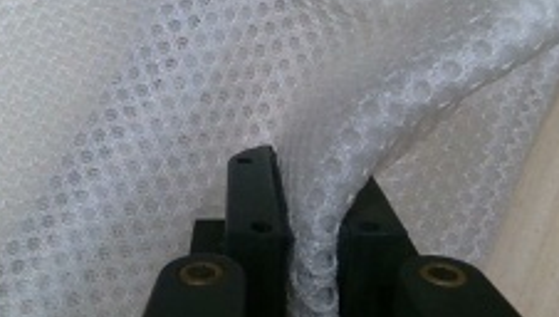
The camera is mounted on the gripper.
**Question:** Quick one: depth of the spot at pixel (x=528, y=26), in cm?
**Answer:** Roughly 7.9 centimeters.

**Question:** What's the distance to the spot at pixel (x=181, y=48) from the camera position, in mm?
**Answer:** Somewhere near 128 millimeters.

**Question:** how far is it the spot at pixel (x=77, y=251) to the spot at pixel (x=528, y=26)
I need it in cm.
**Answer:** Estimated: 9.7 centimeters.

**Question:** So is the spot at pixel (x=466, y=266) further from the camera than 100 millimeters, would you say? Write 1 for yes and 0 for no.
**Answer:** 0

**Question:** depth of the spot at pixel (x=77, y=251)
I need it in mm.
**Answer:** About 117 millimeters from the camera.

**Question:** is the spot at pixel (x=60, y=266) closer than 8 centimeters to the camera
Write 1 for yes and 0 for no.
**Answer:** 0

